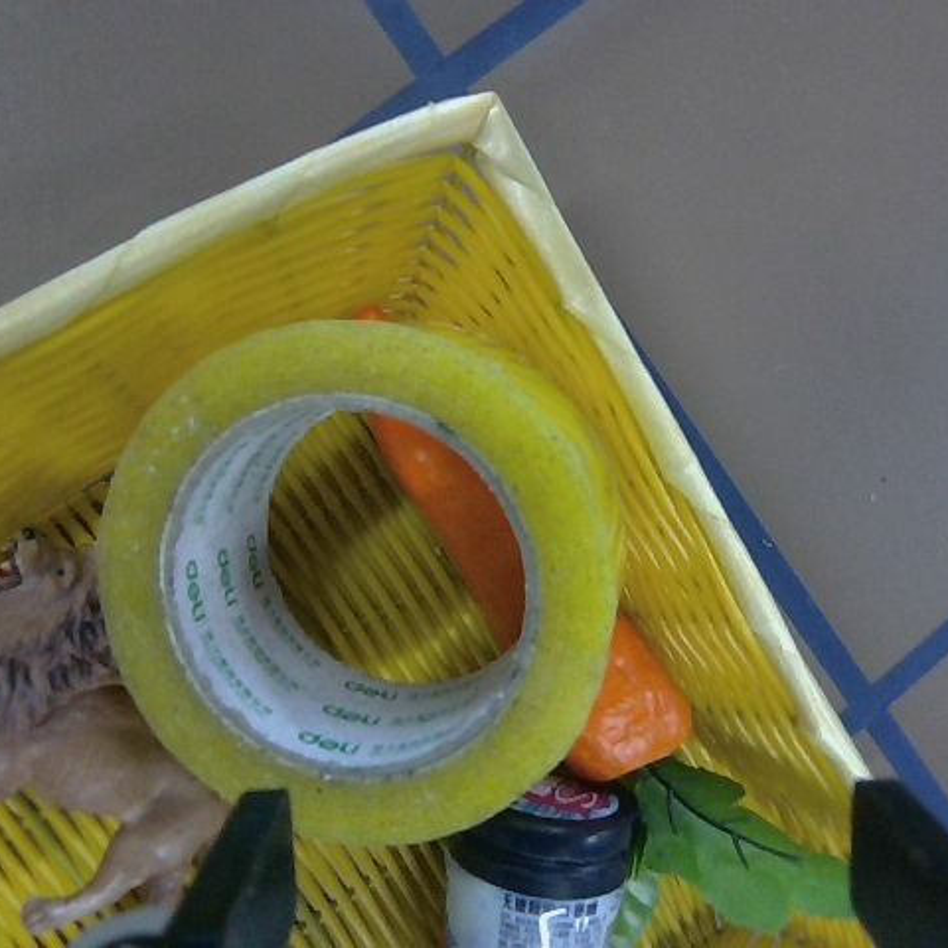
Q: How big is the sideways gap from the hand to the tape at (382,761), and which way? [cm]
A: 3.7 cm to the left, roughly.
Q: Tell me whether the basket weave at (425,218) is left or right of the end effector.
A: left
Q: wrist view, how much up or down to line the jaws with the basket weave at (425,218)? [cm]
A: I'd say 11.3 cm up.
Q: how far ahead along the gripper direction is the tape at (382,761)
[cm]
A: Around 3.2 cm to go.
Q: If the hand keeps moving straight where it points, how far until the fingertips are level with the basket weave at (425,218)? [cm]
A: About 6.9 cm along the axis.
